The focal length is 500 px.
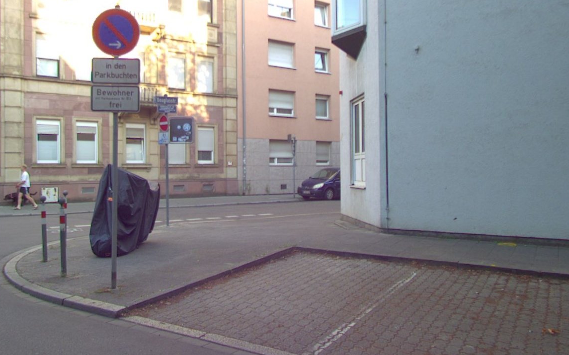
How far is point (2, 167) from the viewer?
18.5m

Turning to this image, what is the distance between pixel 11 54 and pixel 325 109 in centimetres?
1807

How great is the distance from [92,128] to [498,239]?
17.2 meters

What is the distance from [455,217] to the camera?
9.77 meters

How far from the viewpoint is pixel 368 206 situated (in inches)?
446

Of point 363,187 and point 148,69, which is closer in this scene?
point 363,187

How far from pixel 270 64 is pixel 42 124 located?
42.4ft

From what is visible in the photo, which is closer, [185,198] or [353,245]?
[353,245]

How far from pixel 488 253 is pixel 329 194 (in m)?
16.7

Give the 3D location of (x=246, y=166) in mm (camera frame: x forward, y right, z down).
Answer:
(26327, -2036, -579)

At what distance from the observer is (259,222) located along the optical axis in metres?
14.0

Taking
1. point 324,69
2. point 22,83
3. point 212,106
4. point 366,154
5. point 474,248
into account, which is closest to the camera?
point 474,248

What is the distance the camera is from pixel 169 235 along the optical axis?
11.0 meters

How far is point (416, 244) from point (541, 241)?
206 cm

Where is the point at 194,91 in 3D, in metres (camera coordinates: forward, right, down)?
(24.32, -4.51, -4.21)

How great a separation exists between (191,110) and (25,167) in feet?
28.7

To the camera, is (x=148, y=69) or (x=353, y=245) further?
(x=148, y=69)

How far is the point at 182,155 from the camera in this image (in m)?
24.1

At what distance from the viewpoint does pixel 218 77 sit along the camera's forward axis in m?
25.3

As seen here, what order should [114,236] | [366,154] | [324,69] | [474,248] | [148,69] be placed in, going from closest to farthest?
[114,236] → [474,248] → [366,154] → [148,69] → [324,69]

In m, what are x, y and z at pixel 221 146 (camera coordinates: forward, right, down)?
(25.45, -3.24, -1.58)

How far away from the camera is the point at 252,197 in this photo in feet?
86.6

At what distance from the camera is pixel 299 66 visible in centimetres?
2876
